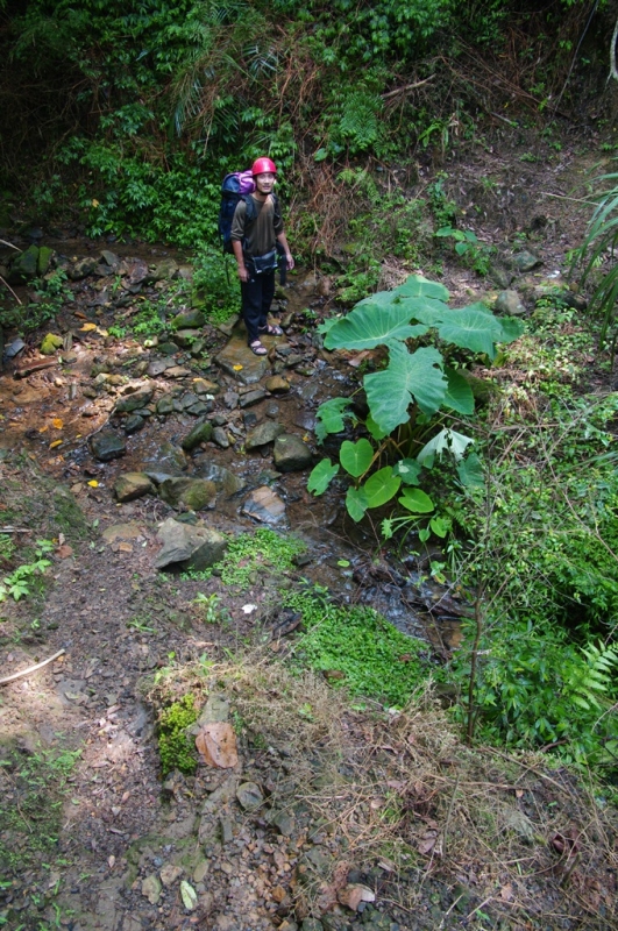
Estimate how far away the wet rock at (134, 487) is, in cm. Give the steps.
Edges: (113, 487), (155, 487)
Real size ≈ 29.8 cm
Size in pixels = 155 - 113 = 42 px
Focal length ≈ 590 px
Distance = focal length * real size / size in pixels = 590 * 29.8 / 42 = 418.6 cm
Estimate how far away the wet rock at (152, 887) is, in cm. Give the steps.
Edges: (153, 873), (153, 905)
Real size ≈ 11.1 cm
Size in pixels = 905 - 873 = 32 px
Distance = focal length * real size / size in pixels = 590 * 11.1 / 32 = 204.7 cm
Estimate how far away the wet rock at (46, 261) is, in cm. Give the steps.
Edges: (44, 246), (40, 276)
Real size ≈ 31.1 cm
Size in pixels = sqrt((44 - 40)^2 + (276 - 246)^2) = 30 px
Distance = focal length * real size / size in pixels = 590 * 31.1 / 30 = 611.6 cm
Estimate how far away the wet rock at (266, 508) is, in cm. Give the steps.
Edges: (242, 507), (285, 507)
Real size ≈ 32.8 cm
Size in pixels = 285 - 242 = 43 px
Distance = focal length * real size / size in pixels = 590 * 32.8 / 43 = 450.0 cm
